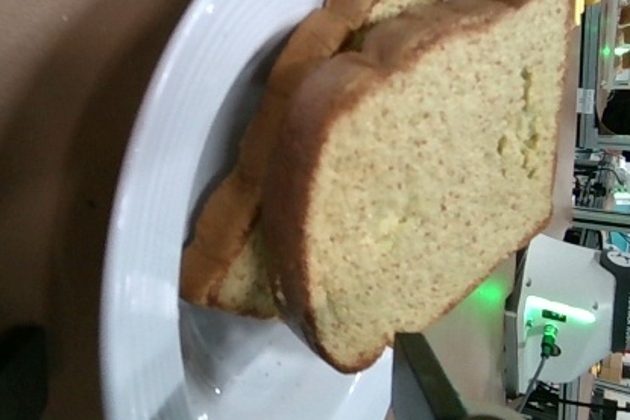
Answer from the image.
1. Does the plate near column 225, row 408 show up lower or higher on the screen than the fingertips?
lower
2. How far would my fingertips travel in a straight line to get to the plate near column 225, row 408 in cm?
3
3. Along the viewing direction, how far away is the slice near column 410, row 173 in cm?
17
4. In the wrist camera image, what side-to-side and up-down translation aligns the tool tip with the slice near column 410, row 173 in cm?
right by 6, then up by 5
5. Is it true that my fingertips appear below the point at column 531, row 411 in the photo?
no
